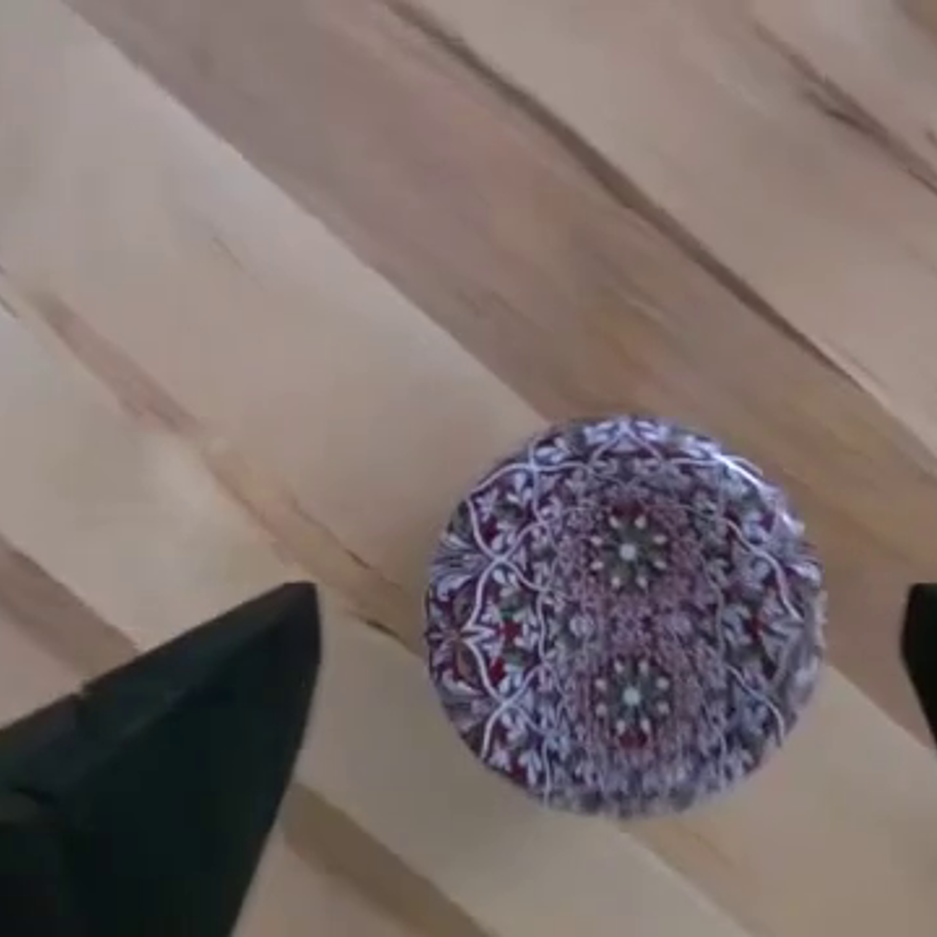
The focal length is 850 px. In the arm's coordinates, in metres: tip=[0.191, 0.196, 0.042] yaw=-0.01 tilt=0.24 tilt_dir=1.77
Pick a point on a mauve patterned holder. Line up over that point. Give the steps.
Mauve patterned holder: pixel (625, 618)
Going straight down, the gripper lands at: (623, 586)
Error right in the picture ~ 0.000 m
Error up in the picture ~ -0.005 m
Picture right, in the arm's axes = (cos(yaw), sin(yaw)) = (cos(-0.01), sin(-0.01)) = (1.000, -0.010)
Picture up, in the arm's axes = (-sin(yaw), cos(yaw)) = (0.010, 1.000)
Move = error right * picture right + error up * picture up = 0.000 * (1.000, -0.010) + (-0.005) * (0.010, 1.000) = (0.000, -0.005) m
Goal = tip + move = (0.191, 0.196) + (0.000, -0.005) = (0.191, 0.191) m
Length of the move = sqrt(0.000**2 + (-0.005)**2) = 0.005 m
Lined up already (within 0.02 m)? 0.005 < 0.02, so yes
